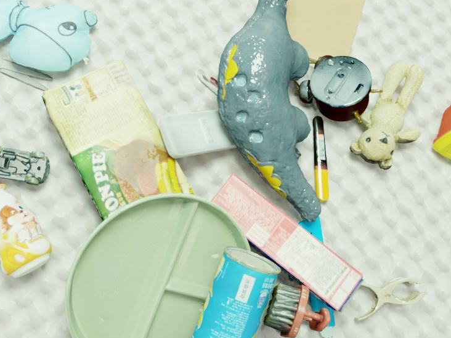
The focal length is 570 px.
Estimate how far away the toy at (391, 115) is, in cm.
80.0
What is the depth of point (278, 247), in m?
0.69
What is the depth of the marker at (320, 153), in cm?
79.3
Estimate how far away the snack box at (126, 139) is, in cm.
71.9
